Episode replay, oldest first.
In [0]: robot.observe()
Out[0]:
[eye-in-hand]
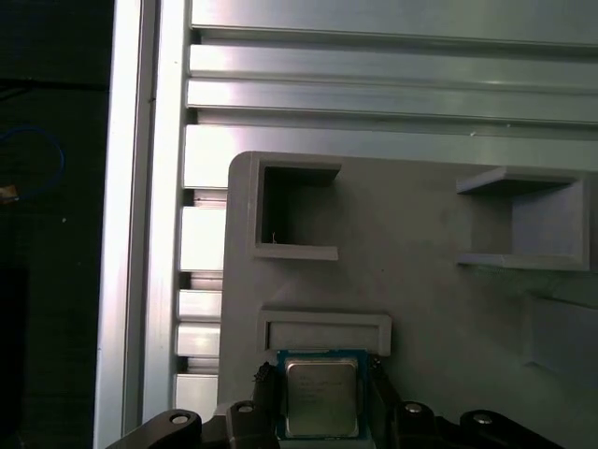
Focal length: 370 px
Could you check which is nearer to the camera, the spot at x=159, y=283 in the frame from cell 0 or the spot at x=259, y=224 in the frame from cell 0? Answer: The spot at x=259, y=224 in the frame from cell 0
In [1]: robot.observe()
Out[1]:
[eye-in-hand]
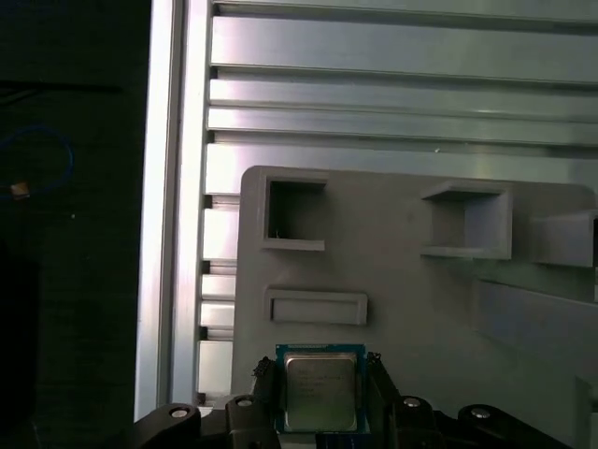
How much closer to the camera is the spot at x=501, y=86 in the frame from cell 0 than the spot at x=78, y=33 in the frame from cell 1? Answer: 35 in
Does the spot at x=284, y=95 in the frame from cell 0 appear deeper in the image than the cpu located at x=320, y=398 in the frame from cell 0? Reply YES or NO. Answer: YES
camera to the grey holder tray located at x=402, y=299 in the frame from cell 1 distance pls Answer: 9 in
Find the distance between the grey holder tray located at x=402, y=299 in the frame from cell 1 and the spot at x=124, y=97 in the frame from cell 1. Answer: 44 in
